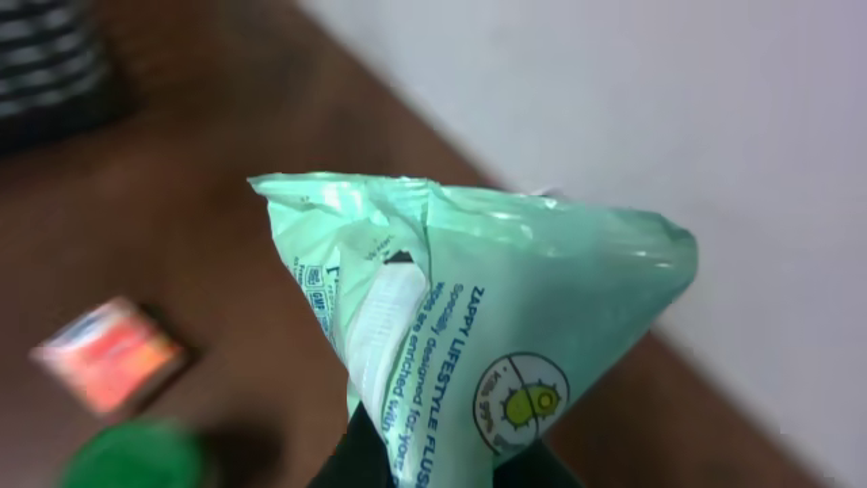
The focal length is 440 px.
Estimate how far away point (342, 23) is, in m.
0.612
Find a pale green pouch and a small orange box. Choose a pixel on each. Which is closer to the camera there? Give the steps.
Pale green pouch: at (485, 292), depth: about 6.4 cm
Small orange box: at (110, 354), depth: about 30.7 cm
Comparison: 6.4 < 30.7
Closer to the camera: pale green pouch
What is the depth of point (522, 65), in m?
0.450
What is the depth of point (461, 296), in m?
0.065
